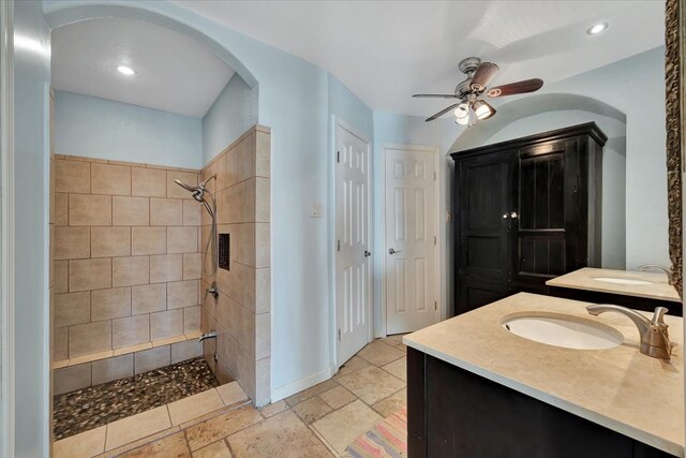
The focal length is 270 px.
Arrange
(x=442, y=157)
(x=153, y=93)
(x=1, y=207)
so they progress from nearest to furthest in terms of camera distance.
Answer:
(x=1, y=207) → (x=153, y=93) → (x=442, y=157)

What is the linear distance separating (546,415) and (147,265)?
3.07m

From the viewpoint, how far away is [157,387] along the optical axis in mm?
2178

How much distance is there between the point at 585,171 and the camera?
6.69ft

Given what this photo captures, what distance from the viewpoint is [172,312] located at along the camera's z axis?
269 cm

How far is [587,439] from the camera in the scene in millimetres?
525

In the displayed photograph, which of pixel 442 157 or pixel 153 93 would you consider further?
pixel 442 157

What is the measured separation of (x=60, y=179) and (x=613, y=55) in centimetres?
446

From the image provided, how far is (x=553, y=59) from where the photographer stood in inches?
80.6

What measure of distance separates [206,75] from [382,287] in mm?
2432

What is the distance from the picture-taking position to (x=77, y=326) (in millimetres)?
2281

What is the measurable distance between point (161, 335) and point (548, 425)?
3075mm

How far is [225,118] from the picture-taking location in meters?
2.25

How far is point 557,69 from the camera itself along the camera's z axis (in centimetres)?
219

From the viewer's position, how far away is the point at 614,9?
1.55 m

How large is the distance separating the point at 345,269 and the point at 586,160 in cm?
203

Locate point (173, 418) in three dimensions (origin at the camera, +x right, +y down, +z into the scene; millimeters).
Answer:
(-1000, 1116, 1586)

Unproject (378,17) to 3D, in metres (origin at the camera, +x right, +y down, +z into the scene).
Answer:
(0.21, -1.22, 1.56)

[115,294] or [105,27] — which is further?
[115,294]

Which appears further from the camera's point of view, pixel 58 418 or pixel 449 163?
pixel 449 163

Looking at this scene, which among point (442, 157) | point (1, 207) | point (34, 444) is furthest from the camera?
point (442, 157)

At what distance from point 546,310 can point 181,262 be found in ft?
9.76

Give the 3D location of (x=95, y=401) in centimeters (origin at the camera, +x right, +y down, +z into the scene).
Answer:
(-184, 128, 200)
